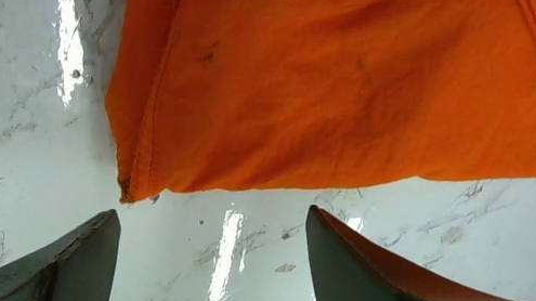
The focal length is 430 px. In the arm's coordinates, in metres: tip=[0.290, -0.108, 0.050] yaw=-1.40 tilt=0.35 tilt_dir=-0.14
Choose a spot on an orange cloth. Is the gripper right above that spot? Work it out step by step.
Orange cloth: pixel (340, 47)
Going straight down, the gripper lands at: (203, 178)
Error right in the image ≈ 0.051 m
Error up in the image ≈ 0.050 m
Image right, in the arm's axes = (cos(yaw), sin(yaw)) = (cos(-1.40), sin(-1.40)) = (0.170, -0.985)
Image up, in the arm's axes = (-sin(yaw), cos(yaw)) = (0.985, 0.170)
Move = error right · image right + error up · image up = 0.051 · (0.170, -0.985) + 0.050 · (0.985, 0.170) = (0.058, -0.042) m
Target = tip + move = (0.290, -0.108) + (0.058, -0.042) = (0.348, -0.150) m
Distance to move = √(0.058² + (-0.042)²) = 0.072 m
Lined up (within 0.02 m)? 0.072 ≥ 0.02, so no
